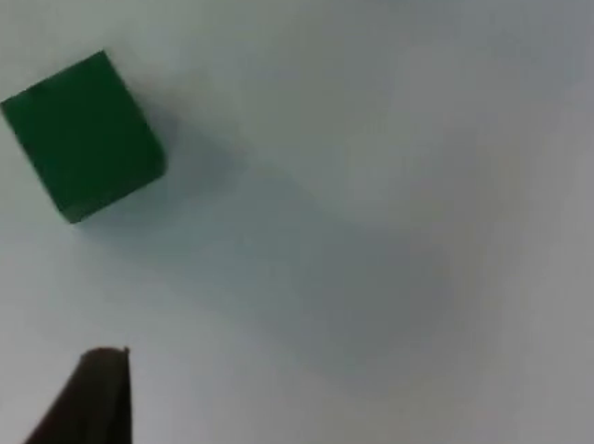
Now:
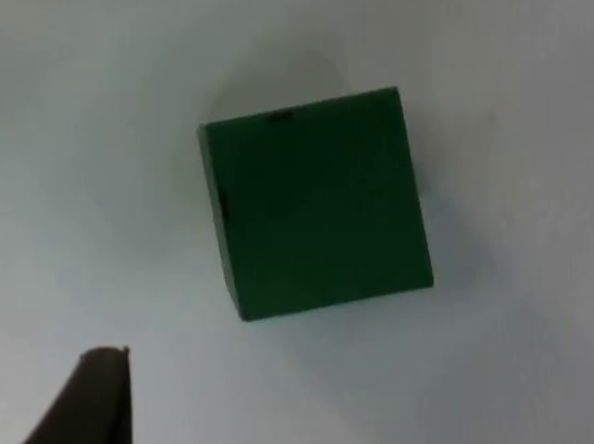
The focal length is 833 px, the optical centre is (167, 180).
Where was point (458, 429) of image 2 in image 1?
[264, 265]
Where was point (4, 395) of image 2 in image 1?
out of view
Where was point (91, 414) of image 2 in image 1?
on the gripper
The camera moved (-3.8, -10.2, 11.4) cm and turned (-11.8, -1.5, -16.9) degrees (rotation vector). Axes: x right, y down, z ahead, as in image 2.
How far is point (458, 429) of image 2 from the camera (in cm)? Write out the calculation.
Match in image 1: (264, 265)
Lens distortion: small
Corrected for the turn = (264, 265) rotated by (11.8, 1.5, 16.9) degrees = (282, 123)
Disparity in y = 123 - 429 = -306 px
Pixels from centre = 123 - 180 = -57 px
Depth = (focal length * move down - pixels from centre * move ahead) / disparity = (833 * (-10.2) - (-57) * 11.4) / (-306) = (-8496.6 - (-649.8)) / (-306) = -7846.8 / (-306) = 25.6 cm
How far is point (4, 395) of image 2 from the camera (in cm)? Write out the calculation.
Match in image 1: out of view, so can't triangulate
Depth by eye: about 25.5 cm
